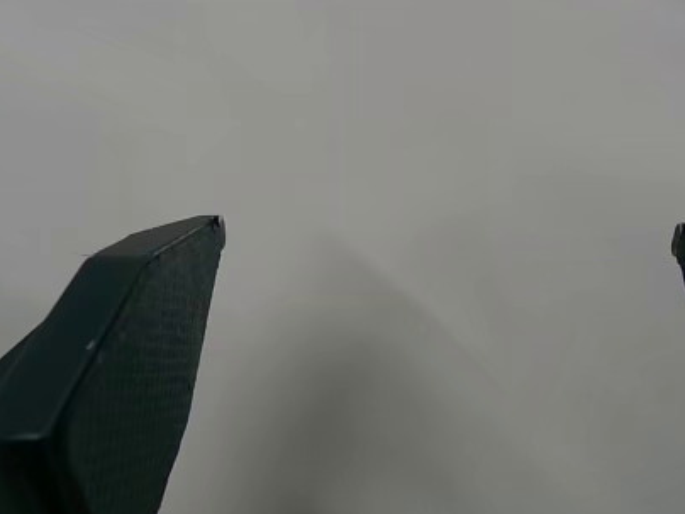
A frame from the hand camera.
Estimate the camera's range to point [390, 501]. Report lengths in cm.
11.1 centimetres
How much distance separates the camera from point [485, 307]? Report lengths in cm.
14.2 centimetres
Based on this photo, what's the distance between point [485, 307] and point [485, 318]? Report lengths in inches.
0.1 inches
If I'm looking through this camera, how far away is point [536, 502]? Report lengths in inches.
4.4 inches
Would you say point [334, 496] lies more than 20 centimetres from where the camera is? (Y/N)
N
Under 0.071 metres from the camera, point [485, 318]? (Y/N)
N
